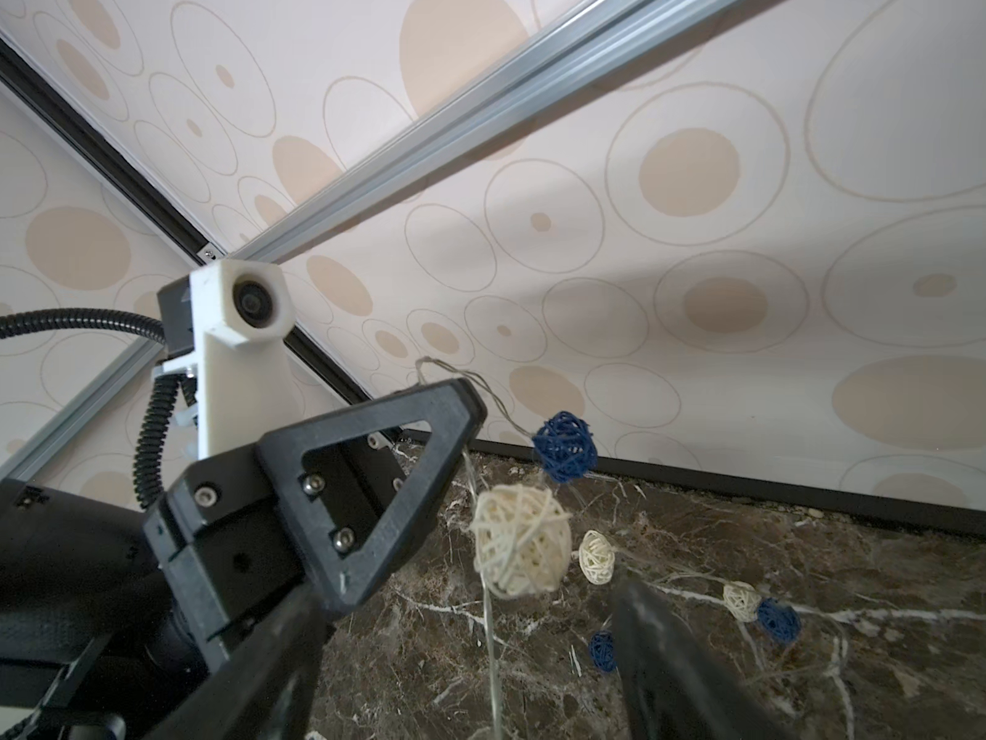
Gripper pointing at the cream ball at (x=520, y=547) with under 30 mm of offset from its axis? Write "none" for anything that's not in the picture.
Yes
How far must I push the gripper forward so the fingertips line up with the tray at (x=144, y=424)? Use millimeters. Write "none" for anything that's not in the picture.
none
